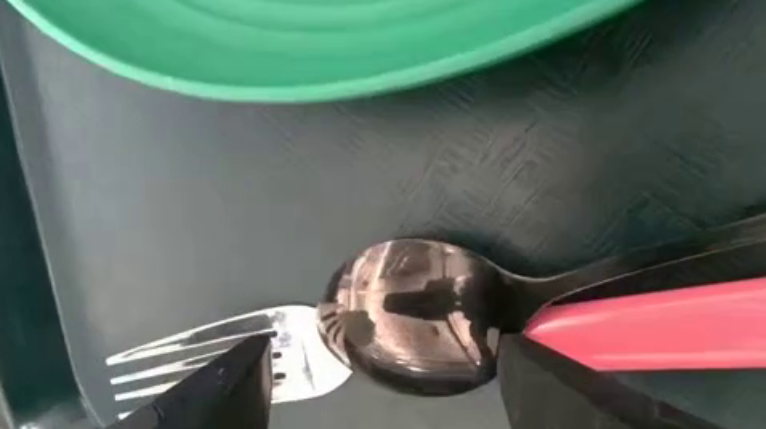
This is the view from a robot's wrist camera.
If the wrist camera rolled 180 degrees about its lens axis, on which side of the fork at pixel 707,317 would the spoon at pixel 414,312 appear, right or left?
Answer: right
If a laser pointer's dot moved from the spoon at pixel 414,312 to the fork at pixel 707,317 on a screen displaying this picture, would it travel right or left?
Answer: right
